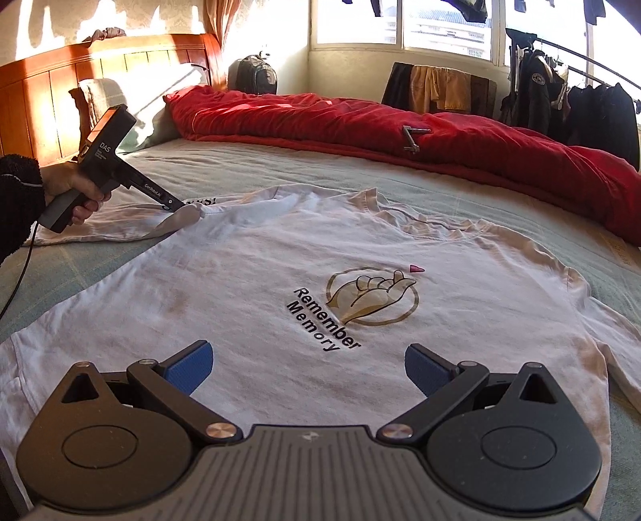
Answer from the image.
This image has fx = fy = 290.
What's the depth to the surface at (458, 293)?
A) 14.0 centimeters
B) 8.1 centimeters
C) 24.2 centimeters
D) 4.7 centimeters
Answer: C
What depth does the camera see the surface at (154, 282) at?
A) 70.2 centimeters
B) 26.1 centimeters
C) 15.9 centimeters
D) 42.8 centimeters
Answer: B
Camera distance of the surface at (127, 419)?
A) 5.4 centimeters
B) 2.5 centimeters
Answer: A
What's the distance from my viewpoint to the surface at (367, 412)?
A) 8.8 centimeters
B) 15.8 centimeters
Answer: B
